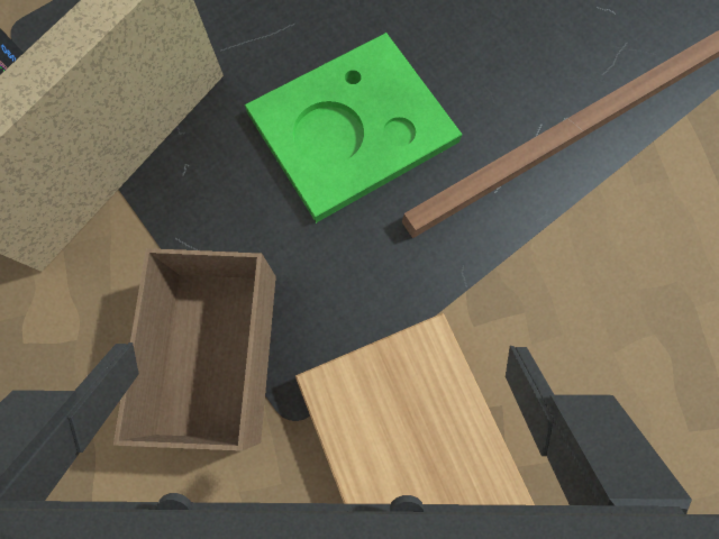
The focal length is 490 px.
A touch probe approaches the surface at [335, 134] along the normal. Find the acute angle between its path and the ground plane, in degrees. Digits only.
90
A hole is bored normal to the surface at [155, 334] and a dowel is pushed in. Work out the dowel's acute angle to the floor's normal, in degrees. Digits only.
90
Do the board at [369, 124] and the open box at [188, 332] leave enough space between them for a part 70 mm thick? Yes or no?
No.
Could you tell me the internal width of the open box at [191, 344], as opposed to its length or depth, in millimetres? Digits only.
49
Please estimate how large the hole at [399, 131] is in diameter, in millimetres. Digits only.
19
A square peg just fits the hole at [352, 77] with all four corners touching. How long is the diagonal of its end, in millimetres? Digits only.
10
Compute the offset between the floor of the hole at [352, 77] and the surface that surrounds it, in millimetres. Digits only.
7
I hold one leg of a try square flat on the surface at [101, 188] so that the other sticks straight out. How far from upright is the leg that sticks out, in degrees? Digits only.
90
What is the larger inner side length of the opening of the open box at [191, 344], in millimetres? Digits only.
81
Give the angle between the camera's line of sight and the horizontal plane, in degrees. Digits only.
75
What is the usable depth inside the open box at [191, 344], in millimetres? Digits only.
40
